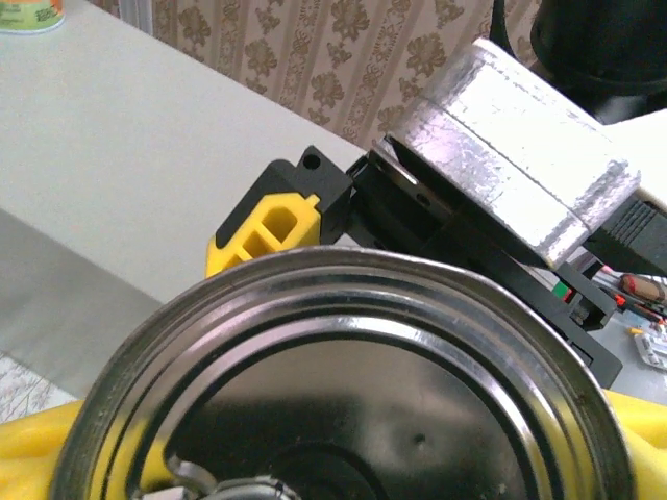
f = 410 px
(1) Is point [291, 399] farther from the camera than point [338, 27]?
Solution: No
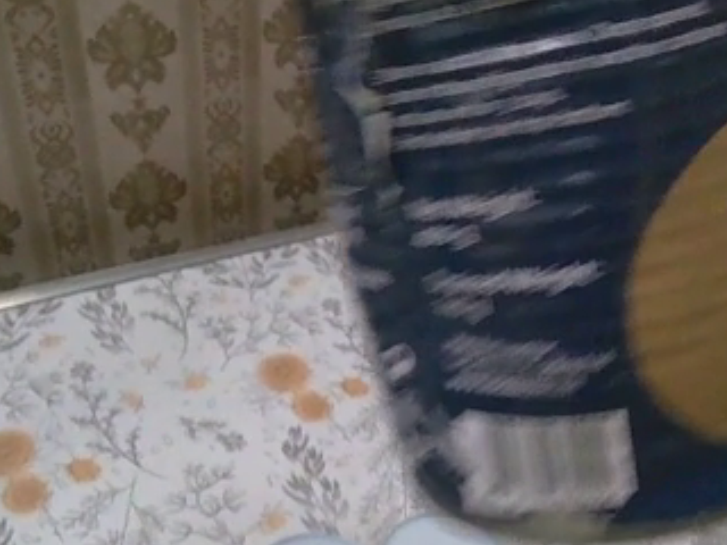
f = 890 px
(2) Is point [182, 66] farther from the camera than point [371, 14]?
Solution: Yes
